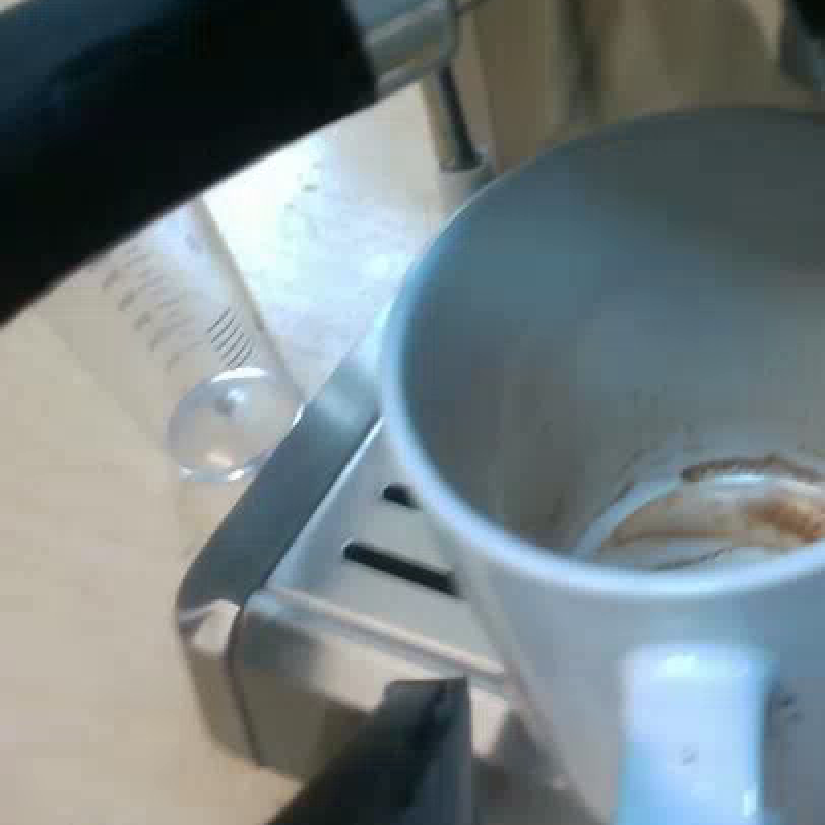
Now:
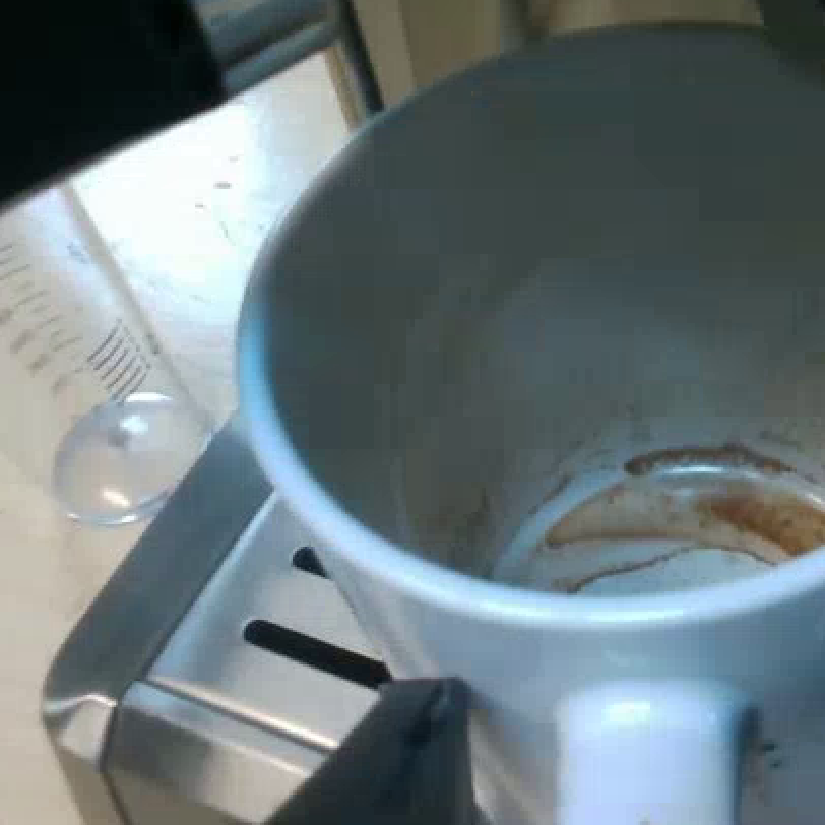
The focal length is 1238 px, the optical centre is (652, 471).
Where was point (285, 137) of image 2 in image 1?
[362, 147]
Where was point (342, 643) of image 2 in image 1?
[427, 561]
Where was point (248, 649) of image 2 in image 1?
[350, 565]
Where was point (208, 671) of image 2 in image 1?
[316, 582]
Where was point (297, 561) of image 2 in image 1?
[389, 494]
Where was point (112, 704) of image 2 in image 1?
[237, 609]
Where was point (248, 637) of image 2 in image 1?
[349, 555]
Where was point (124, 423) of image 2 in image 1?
[230, 394]
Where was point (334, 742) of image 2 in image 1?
[420, 639]
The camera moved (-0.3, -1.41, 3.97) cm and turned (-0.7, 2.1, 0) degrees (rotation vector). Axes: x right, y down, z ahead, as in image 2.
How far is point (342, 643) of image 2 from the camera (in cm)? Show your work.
Match in image 1: (427, 561)
Lens distortion: small
Without the rotation = (427, 561) rotated by (0.7, -2.1, 0) degrees = (380, 546)
Disparity in y = 546 - 643 = -97 px
Pixels from centre = 546 - 471 = 75 px
Depth = (focal length × move down - pixels from centre × move ahead) / disparity = (1238 × (-1.41) - 75 × 3.97) / (-97) = (-1745.58 - 297.75) / (-97) = -2043.33 / (-97) = 21.1 cm
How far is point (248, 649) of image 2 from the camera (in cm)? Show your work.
Match in image 1: (350, 565)
Lens distortion: small
Without the rotation = (350, 565) rotated by (0.7, -2.1, 0) degrees = (302, 551)
Disparity in y = 551 - 649 = -98 px
Pixels from centre = 551 - 471 = 80 px
Depth = (focal length × move down - pixels from centre × move ahead) / disparity = (1238 × (-1.41) - 80 × 3.97) / (-98) = (-1745.58 - 317.6) / (-98) = -2063.18 / (-98) = 21.1 cm
